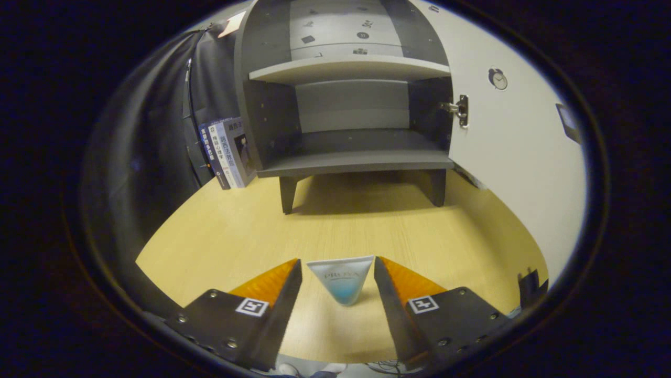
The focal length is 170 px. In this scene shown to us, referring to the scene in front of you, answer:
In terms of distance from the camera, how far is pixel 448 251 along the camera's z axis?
23.9 centimetres

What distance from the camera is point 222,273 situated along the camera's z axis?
0.235 meters

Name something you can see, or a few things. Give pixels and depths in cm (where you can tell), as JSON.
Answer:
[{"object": "grey cabinet", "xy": [346, 105], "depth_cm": 42.7}, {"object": "little tube", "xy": [341, 277]}, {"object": "wooden table", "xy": [220, 247], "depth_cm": 29.5}]

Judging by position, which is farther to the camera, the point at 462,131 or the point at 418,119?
the point at 418,119

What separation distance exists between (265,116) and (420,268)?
1.318ft

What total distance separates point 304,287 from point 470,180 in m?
0.521

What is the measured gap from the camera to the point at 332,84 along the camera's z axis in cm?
38.9

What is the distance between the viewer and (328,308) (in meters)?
0.186

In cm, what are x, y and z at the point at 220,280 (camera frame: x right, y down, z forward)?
(-21.9, 17.9, 22.1)

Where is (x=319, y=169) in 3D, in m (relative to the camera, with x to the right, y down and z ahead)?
(-0.033, -0.050, 0.275)

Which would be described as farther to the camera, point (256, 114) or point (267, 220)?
point (267, 220)

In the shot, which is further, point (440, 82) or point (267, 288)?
point (440, 82)

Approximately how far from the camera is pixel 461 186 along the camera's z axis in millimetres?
384

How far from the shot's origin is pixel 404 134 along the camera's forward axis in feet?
1.290

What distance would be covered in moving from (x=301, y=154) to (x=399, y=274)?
0.973ft

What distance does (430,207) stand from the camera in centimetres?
33.9

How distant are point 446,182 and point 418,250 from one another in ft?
0.871

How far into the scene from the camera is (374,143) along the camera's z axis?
1.132 feet
